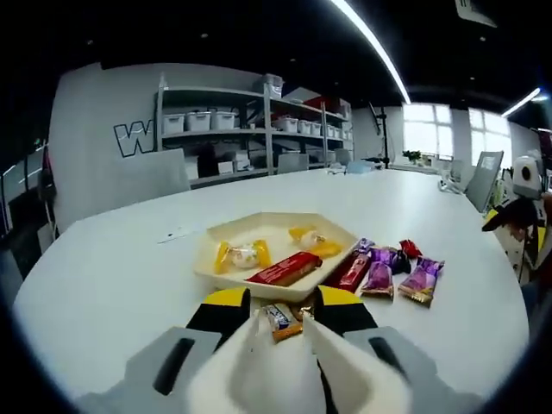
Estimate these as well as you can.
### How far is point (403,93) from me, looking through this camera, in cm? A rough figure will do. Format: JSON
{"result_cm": 300}

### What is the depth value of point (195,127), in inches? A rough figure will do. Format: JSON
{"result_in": 68}

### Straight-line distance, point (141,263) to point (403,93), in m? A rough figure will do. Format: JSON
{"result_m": 5.12}

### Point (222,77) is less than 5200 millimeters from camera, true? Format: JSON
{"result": true}

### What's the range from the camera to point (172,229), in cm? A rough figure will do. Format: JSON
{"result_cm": 36}

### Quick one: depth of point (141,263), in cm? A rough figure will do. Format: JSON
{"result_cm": 22}

